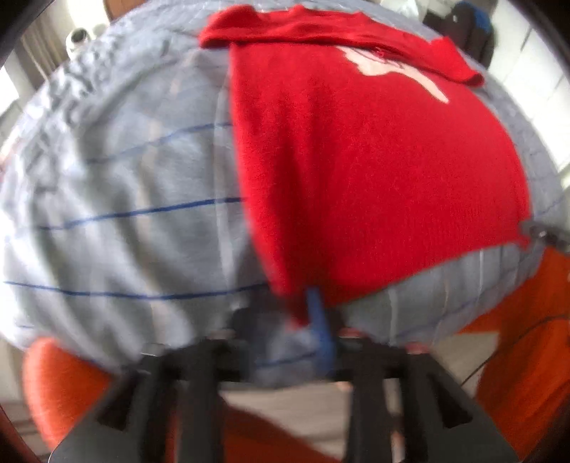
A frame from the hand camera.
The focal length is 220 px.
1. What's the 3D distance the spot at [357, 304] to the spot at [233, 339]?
About 73 mm
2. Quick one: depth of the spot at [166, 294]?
About 105 mm
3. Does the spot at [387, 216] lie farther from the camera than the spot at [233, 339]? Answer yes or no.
Yes
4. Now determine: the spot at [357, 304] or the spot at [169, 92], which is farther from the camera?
The spot at [169, 92]
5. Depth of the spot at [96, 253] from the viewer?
About 104 mm
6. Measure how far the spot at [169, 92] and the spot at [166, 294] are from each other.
About 170 mm
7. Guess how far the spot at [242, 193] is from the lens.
About 115 mm
